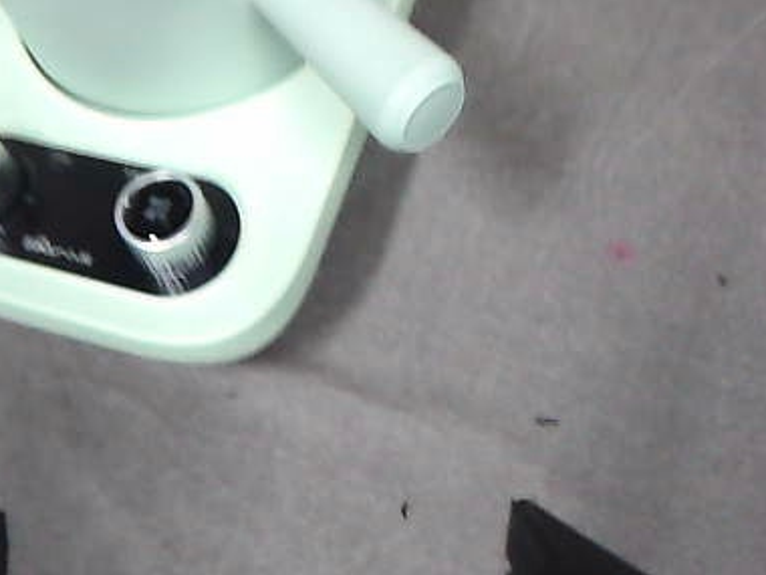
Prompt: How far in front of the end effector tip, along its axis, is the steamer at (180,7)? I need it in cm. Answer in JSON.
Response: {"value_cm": 21.8}

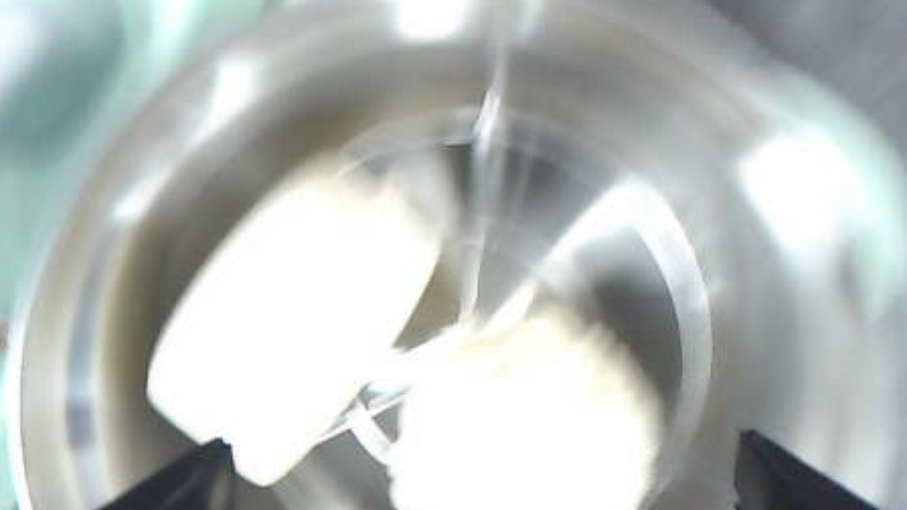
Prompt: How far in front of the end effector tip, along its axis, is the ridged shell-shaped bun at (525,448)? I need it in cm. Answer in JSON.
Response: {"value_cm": 4.7}

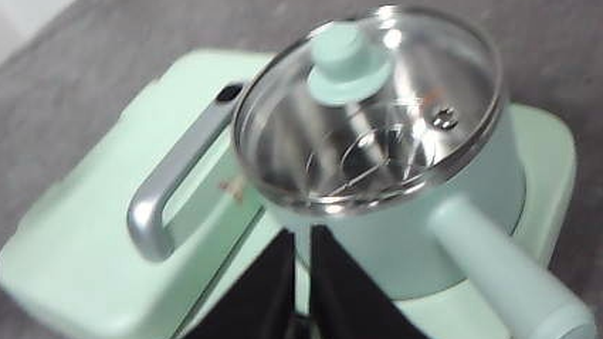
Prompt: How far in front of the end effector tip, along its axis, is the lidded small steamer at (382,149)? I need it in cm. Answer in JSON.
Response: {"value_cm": 21.5}

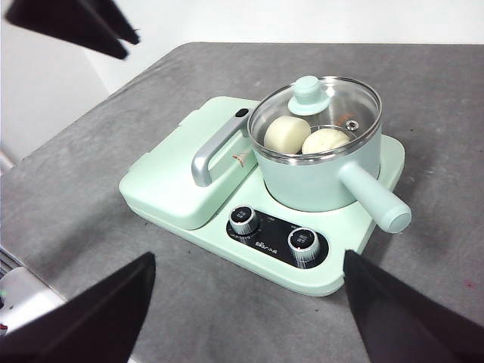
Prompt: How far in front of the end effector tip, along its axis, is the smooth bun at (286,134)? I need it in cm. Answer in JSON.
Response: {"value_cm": 31.8}

